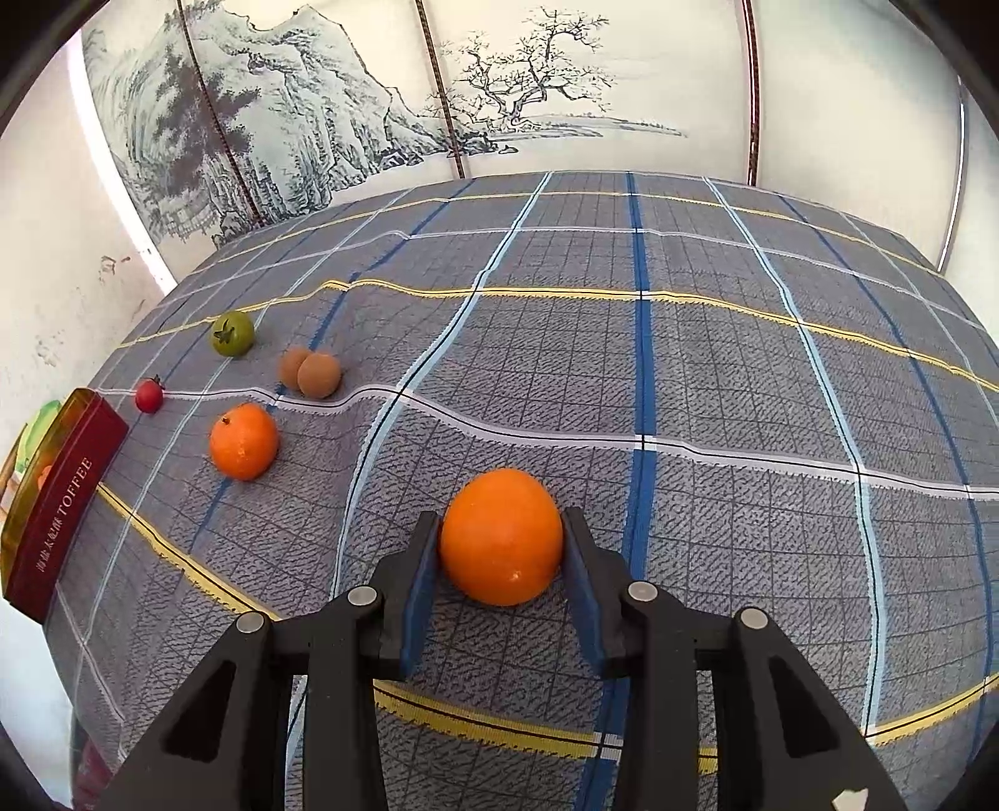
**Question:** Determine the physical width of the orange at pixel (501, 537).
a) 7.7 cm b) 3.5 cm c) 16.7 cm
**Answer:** b

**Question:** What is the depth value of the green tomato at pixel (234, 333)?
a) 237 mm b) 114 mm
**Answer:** a

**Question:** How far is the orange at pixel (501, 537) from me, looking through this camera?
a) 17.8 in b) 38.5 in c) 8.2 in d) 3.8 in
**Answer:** d

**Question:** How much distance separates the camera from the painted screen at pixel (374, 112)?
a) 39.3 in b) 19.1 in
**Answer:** b

